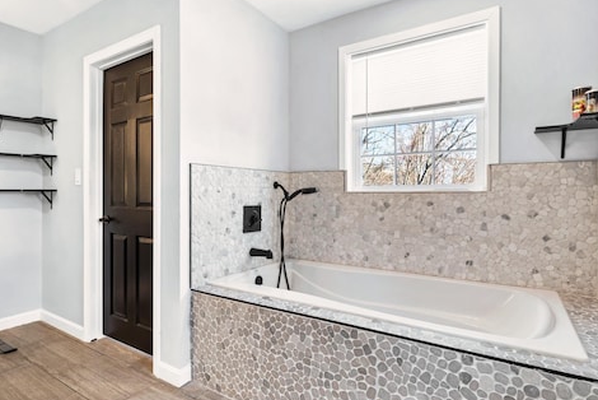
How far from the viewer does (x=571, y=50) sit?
1936 millimetres

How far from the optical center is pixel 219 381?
206cm

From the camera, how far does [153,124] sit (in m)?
2.32

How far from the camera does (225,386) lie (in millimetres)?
2030

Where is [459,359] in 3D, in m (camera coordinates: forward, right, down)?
(1.32, 0.59, 0.58)

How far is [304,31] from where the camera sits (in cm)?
292

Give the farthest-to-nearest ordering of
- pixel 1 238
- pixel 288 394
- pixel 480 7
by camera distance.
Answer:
pixel 1 238
pixel 480 7
pixel 288 394

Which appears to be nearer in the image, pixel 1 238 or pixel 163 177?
pixel 163 177

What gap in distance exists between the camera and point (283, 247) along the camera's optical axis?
273 cm

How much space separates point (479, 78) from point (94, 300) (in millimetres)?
3190

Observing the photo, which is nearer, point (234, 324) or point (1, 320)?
point (234, 324)

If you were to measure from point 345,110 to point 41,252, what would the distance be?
2.92 m

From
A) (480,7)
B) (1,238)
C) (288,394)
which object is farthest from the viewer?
(1,238)

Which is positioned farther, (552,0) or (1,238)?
(1,238)

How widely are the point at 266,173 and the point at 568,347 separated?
2.07 metres

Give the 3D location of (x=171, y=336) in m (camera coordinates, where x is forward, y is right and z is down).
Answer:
(2.18, -0.77, 0.81)

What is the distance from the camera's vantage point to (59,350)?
2.59 meters

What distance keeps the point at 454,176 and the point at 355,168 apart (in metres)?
0.73

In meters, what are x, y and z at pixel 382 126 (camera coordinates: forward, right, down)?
(2.66, 0.63, -0.56)

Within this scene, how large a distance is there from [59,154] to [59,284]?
3.55 ft

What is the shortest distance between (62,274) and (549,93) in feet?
12.2

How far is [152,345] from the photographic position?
2.51m

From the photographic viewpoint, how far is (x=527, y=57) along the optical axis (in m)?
2.05
